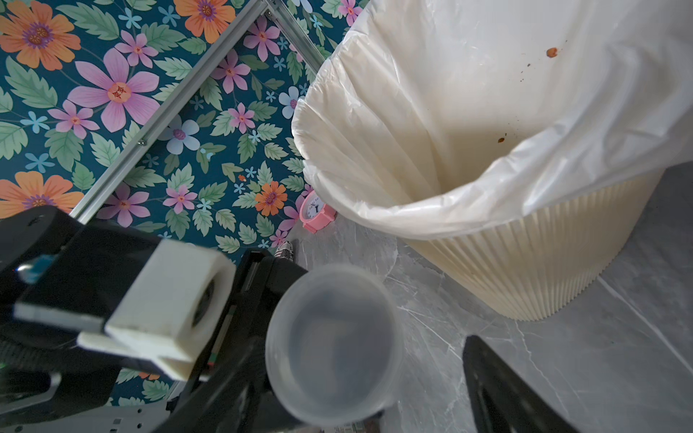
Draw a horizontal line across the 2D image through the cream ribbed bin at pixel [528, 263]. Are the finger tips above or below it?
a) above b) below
b

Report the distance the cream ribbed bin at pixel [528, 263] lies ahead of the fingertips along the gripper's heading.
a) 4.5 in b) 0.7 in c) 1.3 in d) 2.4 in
d

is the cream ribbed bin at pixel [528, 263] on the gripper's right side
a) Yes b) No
a

